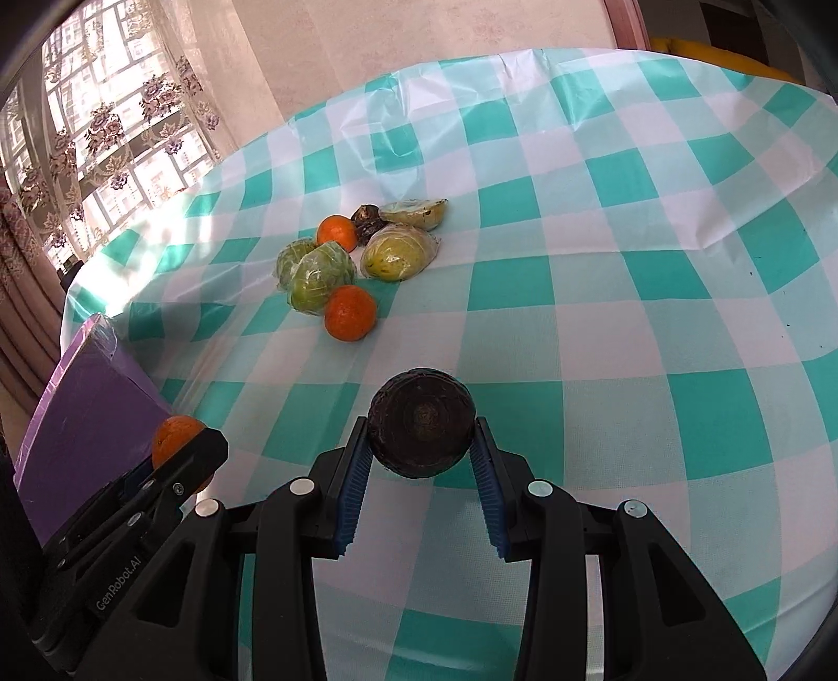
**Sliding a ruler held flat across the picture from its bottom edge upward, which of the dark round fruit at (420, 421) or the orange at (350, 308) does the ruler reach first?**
the dark round fruit

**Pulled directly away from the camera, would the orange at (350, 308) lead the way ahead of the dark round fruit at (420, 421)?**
yes

